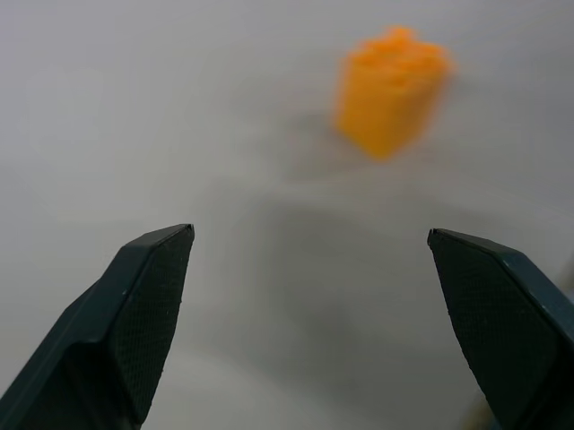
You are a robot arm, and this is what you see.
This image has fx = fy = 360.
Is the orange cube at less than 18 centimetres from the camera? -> Yes.
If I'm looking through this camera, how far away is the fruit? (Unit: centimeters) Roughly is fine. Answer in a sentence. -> I can't see the fruit here.
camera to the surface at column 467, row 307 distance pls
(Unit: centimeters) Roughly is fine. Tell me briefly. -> 8 centimetres, roughly.
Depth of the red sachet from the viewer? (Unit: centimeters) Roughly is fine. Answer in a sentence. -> I don't see a red sachet.
